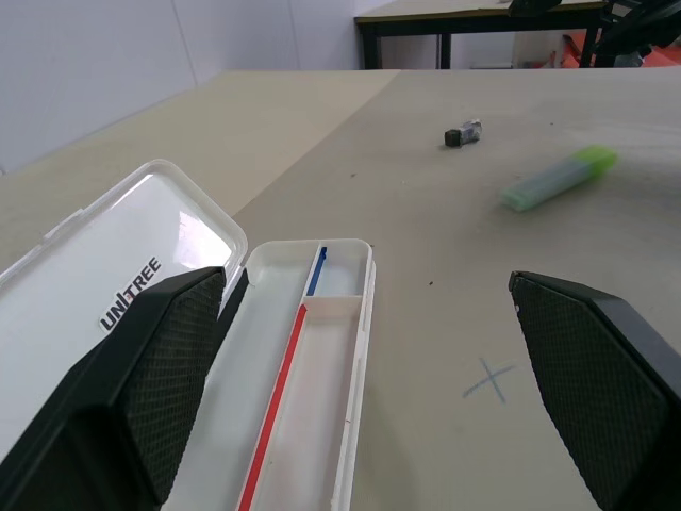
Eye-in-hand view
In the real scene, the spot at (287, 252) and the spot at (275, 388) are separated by 0.122 meters, point to point.
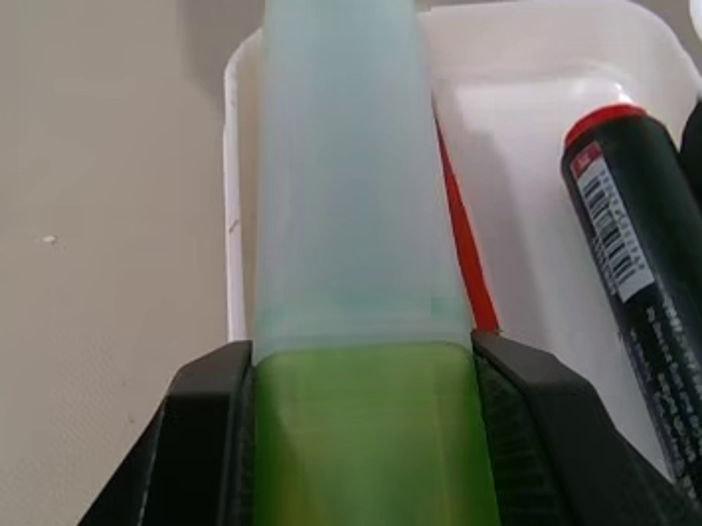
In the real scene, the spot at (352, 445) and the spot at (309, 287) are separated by 0.021 meters, point to point.
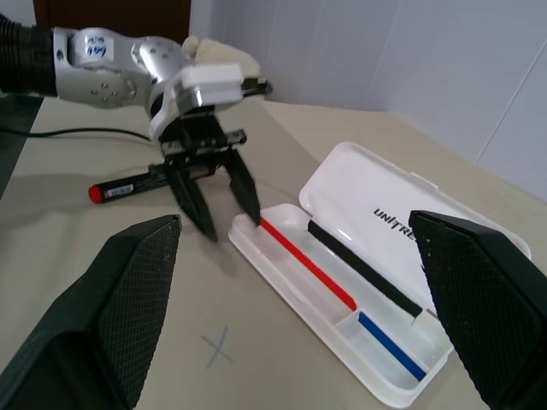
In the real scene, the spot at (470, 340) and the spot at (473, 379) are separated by 0.009 meters, point to point.
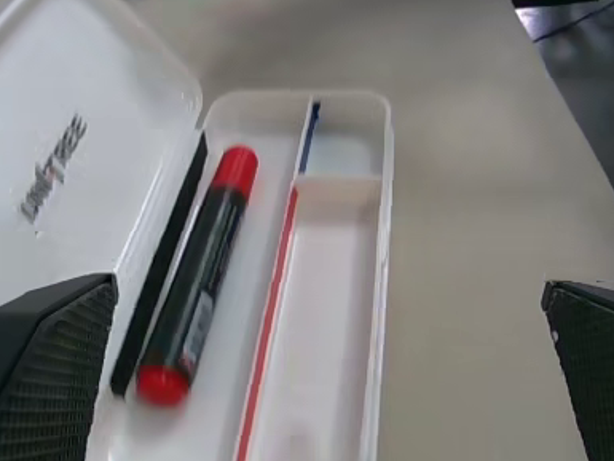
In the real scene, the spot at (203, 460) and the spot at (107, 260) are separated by 0.070 meters, point to point.
